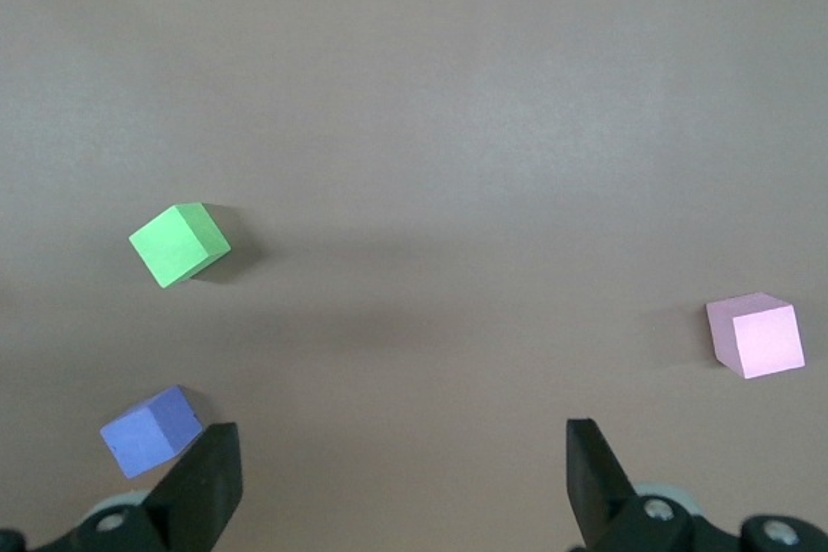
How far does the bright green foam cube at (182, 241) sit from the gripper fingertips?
I'd put it at 441 millimeters.

